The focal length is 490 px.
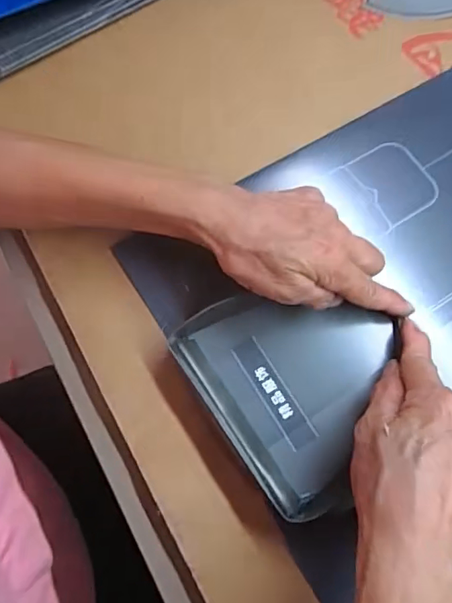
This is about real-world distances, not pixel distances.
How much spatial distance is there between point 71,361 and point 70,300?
41 millimetres

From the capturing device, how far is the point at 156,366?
0.33 meters

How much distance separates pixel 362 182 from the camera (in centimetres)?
36.3

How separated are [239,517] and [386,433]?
0.10 m

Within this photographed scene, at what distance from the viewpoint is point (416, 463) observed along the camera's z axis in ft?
0.77

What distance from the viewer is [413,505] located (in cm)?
22.7

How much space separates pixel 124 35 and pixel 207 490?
14.38 inches

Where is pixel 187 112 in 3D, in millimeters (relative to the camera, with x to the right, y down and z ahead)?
(-31, -156, 393)

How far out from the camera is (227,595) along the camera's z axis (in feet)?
0.94

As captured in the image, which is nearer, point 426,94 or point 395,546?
point 395,546

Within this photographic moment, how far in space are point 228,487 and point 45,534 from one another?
0.18 metres

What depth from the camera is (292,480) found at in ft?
0.98

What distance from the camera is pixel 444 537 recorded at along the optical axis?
0.23m

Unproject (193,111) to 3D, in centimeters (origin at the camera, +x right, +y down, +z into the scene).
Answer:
(-2.6, -15.6, 39.3)

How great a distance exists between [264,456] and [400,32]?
37.2 cm

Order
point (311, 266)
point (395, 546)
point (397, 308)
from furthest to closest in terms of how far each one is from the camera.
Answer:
1. point (397, 308)
2. point (311, 266)
3. point (395, 546)

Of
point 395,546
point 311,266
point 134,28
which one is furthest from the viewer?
point 134,28

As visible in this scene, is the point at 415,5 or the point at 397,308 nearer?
the point at 397,308

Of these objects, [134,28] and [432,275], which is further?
[134,28]

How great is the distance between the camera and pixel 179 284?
0.34 m

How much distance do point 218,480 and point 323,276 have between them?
13.6 cm

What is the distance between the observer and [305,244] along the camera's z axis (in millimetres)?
285

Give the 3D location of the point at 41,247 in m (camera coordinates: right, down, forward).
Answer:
(-0.125, -0.038, 0.341)
